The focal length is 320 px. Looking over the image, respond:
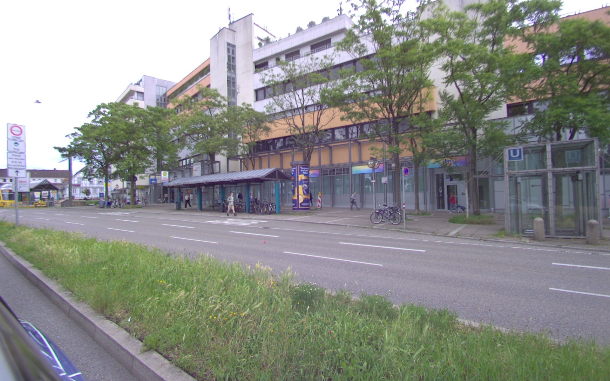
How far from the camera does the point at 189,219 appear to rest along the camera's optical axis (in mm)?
24641

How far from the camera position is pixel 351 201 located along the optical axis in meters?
28.2

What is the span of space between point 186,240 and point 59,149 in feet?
129

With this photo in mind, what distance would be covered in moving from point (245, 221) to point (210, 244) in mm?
11520

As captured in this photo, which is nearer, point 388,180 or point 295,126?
point 388,180

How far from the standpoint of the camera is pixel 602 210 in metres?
11.5

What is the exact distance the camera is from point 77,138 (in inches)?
1567

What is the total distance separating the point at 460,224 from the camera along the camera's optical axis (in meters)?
17.2

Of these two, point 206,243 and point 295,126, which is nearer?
point 206,243

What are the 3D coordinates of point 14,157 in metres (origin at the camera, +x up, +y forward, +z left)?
(1.19, 11.97, 10.80)

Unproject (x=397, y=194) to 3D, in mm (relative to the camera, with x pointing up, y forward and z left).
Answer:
(-367, 24749, -7631)

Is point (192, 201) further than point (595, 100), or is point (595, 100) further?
point (192, 201)

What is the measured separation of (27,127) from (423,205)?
27109 mm

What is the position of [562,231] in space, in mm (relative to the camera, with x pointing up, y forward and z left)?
(-1760, 13485, -11162)

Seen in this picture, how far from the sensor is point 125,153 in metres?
38.7

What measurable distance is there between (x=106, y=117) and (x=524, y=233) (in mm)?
40211

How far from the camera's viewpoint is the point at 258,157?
128 feet

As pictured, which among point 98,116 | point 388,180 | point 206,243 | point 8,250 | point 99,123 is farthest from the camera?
point 99,123

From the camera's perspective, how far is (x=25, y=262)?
20.8 ft

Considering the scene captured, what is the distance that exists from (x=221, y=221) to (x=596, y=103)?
20.9 meters

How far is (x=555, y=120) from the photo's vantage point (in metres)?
13.1

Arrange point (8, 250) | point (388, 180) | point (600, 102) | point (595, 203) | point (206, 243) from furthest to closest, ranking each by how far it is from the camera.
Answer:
point (388, 180) > point (600, 102) > point (595, 203) > point (206, 243) > point (8, 250)

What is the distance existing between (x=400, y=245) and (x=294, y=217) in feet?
44.1
